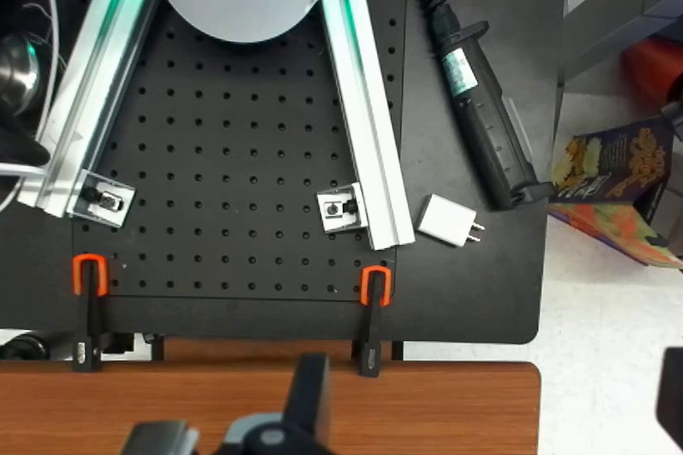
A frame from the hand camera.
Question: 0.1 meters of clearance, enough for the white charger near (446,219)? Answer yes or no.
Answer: Yes.

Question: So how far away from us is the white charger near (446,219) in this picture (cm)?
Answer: Its depth is about 59.3 centimeters.

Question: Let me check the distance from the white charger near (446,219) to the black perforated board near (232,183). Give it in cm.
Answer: roughly 20.7 centimeters

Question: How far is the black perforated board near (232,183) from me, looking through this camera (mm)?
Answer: That's 579 millimeters.

